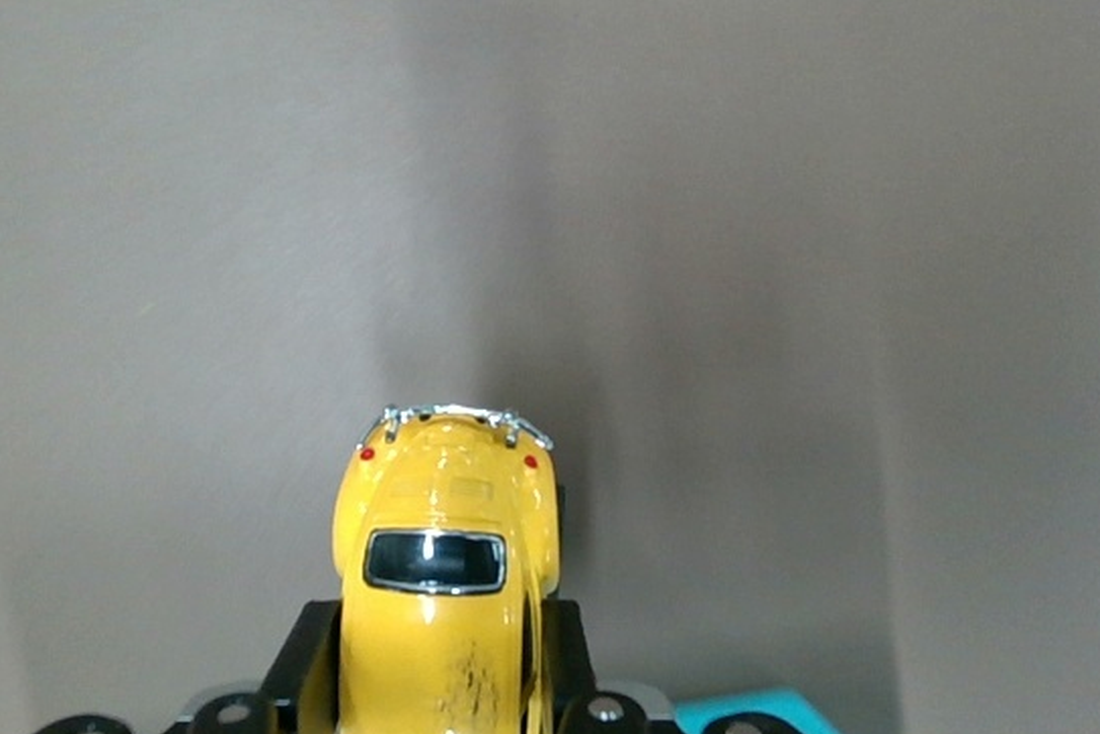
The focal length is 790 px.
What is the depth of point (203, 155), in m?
0.267
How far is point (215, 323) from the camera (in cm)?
27.3
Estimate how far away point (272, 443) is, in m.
0.278
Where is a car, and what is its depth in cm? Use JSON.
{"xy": [440, 613], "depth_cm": 14.2}
